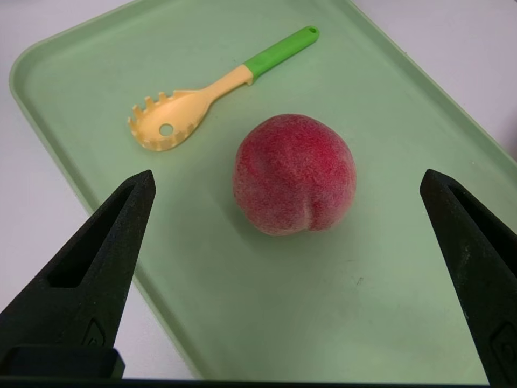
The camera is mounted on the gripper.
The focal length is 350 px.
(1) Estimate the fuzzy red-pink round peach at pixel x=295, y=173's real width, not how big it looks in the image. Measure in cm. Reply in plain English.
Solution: The breadth of the fuzzy red-pink round peach at pixel x=295, y=173 is about 6.7 cm.
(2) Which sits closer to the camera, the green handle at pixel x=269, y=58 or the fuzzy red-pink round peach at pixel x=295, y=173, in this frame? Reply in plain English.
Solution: The nearer to the camera, of the green handle at pixel x=269, y=58 and the fuzzy red-pink round peach at pixel x=295, y=173, is the fuzzy red-pink round peach.
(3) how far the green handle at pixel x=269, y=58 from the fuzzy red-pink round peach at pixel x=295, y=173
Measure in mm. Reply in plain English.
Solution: In the real scene, the green handle at pixel x=269, y=58 and the fuzzy red-pink round peach at pixel x=295, y=173 are separated by 134 mm, point to point.
